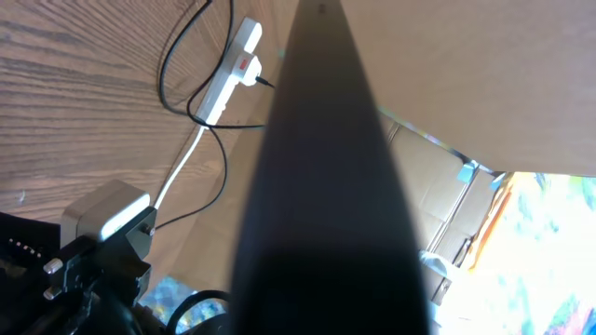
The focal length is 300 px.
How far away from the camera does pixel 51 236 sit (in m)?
0.192

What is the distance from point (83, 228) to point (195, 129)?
42.4 cm

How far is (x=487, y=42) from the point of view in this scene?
0.415m

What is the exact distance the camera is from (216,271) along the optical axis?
1025 mm

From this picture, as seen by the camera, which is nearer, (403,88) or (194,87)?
(194,87)

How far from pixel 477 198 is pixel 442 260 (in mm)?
232

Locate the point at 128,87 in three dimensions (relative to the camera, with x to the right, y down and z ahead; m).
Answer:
(-0.175, -0.083, 0.308)

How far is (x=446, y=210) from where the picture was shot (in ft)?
3.247

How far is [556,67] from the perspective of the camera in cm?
38.7

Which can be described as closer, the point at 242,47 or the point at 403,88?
the point at 242,47

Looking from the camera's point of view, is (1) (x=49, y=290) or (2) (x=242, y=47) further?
(2) (x=242, y=47)

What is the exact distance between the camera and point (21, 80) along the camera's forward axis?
7.87 inches

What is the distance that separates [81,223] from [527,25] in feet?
1.540

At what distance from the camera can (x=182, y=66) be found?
1.297 ft

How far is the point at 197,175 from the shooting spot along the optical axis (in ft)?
2.379

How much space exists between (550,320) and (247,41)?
4.275ft

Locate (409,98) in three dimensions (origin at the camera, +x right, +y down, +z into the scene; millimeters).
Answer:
(284, -180, 778)
